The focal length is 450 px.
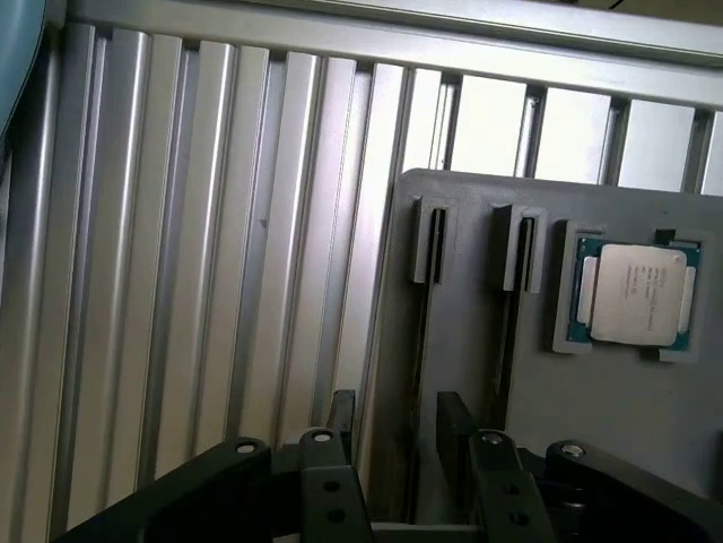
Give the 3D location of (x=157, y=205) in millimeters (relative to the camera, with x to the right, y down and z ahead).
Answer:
(-95, -33, 207)

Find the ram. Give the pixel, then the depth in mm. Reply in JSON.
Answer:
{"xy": [418, 372], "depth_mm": 200}

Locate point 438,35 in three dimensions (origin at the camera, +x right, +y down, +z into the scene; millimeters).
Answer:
(37, -112, 206)

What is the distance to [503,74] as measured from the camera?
8.01 inches

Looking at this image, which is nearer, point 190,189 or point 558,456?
point 558,456

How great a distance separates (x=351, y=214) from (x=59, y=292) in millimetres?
143

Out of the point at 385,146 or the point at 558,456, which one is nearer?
the point at 558,456

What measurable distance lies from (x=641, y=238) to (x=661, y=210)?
1.5cm

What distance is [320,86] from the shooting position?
205 mm

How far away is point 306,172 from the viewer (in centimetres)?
20.7

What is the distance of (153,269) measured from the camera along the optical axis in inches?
8.19

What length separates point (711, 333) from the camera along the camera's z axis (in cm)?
20.2

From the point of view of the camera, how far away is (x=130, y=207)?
207mm

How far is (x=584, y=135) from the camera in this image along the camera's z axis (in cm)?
20.5

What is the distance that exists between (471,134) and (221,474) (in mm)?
175

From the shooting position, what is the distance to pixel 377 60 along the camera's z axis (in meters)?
0.204

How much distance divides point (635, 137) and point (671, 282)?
0.070 metres
